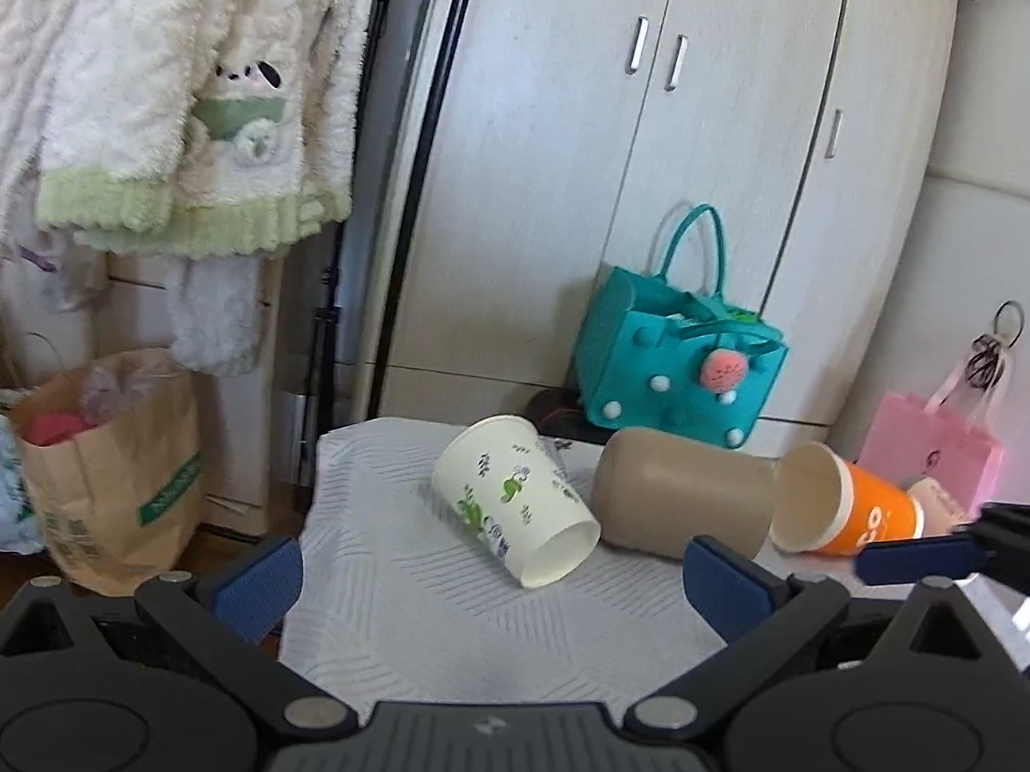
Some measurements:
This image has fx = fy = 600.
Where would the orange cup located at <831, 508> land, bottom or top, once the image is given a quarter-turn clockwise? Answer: bottom
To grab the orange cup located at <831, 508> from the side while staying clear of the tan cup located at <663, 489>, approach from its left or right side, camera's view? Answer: right
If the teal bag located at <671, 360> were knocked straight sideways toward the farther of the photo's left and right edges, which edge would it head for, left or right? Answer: left
